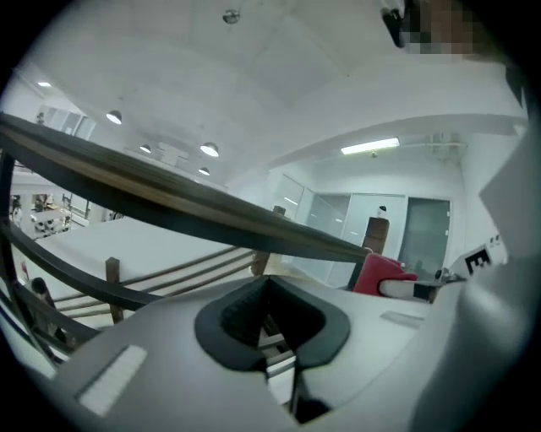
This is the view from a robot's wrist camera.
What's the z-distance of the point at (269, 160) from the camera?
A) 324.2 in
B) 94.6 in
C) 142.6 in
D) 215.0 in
B
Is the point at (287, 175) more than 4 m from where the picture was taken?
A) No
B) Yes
A
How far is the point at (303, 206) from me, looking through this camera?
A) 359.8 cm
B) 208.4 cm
A
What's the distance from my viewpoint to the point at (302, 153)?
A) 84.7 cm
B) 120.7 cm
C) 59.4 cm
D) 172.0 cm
D
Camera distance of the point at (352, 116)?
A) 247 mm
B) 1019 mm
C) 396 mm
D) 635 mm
B
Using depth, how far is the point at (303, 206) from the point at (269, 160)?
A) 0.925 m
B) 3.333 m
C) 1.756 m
C
